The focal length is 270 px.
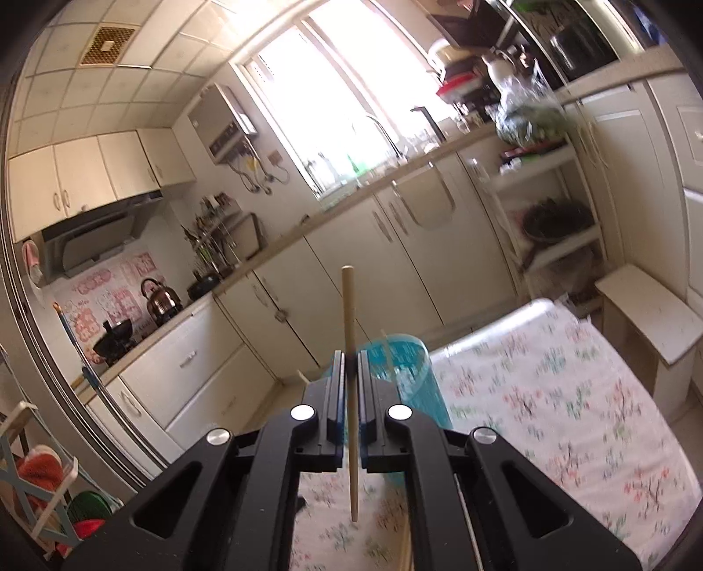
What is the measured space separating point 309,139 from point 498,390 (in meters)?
1.75

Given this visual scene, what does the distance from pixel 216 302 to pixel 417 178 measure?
1319 mm

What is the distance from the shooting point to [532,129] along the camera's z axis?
52.7 cm

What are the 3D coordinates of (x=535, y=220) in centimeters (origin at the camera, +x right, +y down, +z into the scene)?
(67.4, -27.3, 79.9)

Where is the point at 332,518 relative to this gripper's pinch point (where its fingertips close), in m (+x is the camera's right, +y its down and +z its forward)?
(-0.027, 0.260, 0.138)

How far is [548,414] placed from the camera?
0.24m

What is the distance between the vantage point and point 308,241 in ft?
3.93

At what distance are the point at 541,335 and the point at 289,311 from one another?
122.1cm

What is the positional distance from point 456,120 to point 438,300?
3.232 feet

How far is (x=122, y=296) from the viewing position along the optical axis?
53.54 inches

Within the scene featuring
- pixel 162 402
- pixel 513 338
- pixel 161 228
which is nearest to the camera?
pixel 513 338

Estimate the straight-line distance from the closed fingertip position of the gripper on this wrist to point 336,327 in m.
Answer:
1.24

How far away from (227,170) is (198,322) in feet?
3.69

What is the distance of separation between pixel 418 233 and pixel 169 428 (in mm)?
1427

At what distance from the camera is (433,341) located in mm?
1254

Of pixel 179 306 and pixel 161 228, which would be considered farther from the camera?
pixel 161 228

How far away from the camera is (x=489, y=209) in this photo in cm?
91.8

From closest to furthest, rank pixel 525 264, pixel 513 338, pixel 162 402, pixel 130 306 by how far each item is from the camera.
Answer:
pixel 513 338 → pixel 525 264 → pixel 162 402 → pixel 130 306

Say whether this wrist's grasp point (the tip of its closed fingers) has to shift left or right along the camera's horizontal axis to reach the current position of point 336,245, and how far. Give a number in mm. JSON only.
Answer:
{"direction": "left", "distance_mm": 67}

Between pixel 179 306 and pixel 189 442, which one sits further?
pixel 179 306

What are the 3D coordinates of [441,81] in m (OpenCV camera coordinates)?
(0.477, -1.135, 1.049)

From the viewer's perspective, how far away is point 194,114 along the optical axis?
1.37 m

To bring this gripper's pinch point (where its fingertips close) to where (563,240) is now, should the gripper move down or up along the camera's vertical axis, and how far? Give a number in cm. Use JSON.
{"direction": "up", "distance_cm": 21.0}

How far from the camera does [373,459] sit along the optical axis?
0.07 meters

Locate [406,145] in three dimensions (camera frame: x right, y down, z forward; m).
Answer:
(0.320, -0.874, 1.386)

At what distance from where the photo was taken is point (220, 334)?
4.763 feet

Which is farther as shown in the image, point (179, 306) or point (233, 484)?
point (179, 306)
